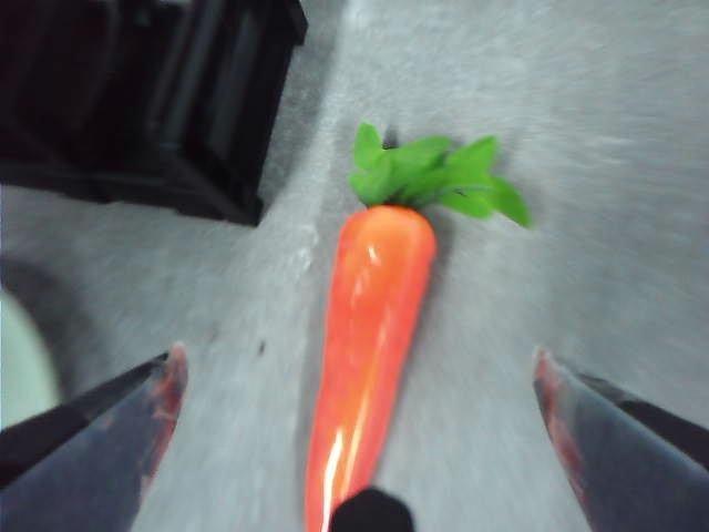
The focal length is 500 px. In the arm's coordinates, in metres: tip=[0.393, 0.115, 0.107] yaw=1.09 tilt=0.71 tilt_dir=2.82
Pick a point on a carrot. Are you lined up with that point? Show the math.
Carrot: at (371, 300)
Where the gripper would land if lowered straight down: (384, 385)
Gap right in the image ≈ -0.004 m
Gap up in the image ≈ 0.031 m
Image right, in the arm's axes = (cos(yaw), sin(yaw)) = (cos(1.09), sin(1.09)) = (0.462, 0.887)
Image up, in the arm's axes = (-sin(yaw), cos(yaw)) = (-0.887, 0.462)
Move = gap right × image right + gap up × image up = -0.004 × (0.462, 0.887) + 0.031 × (-0.887, 0.462) = (-0.029, 0.011) m
New position = tip + move = (0.393, 0.115) + (-0.029, 0.011) = (0.364, 0.126) m
Length of the move = √((-0.029)² + 0.011²) = 0.031 m
Lined up (within 0.02 m)? 0.031 ≥ 0.02, so no
